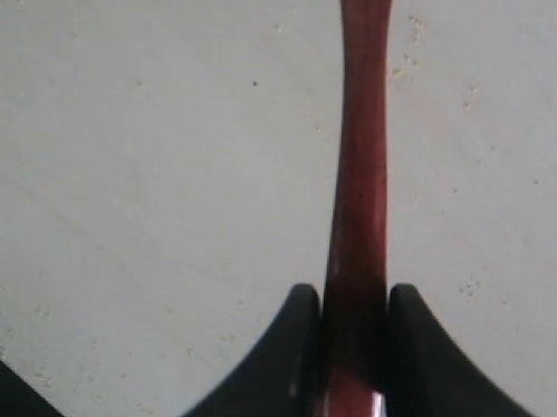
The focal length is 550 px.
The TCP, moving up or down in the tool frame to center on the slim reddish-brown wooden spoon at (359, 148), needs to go 4.0 centimeters up.
